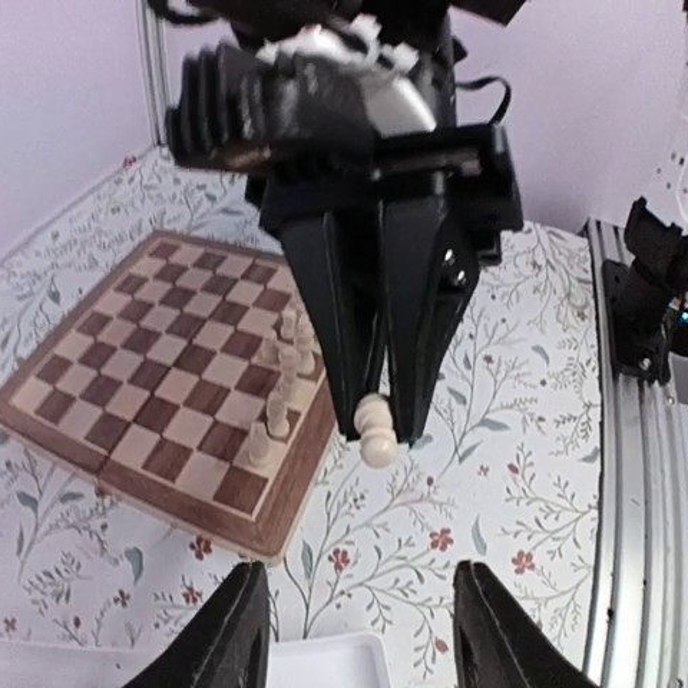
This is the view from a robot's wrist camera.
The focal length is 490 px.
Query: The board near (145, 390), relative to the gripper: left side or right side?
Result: Left.
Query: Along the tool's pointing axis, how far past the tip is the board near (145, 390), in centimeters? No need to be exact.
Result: 25 centimeters.
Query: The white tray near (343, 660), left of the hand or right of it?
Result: Left.
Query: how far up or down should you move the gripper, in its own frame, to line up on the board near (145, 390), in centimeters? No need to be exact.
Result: Down: 11 centimeters.
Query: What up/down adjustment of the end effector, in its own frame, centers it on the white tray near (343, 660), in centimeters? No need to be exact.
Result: Down: 21 centimeters.
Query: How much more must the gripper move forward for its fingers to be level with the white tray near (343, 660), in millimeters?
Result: 85 millimeters.
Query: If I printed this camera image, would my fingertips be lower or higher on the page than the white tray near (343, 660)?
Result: Higher.
